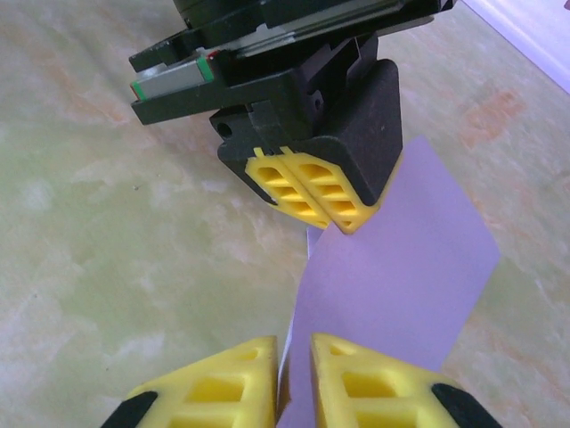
Determine the left-right offset of the paper at [394, 287] from the fingertips.
Answer: About 5.4 centimetres to the right, I think.
If the hand keeps moving straight where it points, how far until the fingertips are level with the paper at [394, 287]?
Answer: Still 7.8 centimetres.
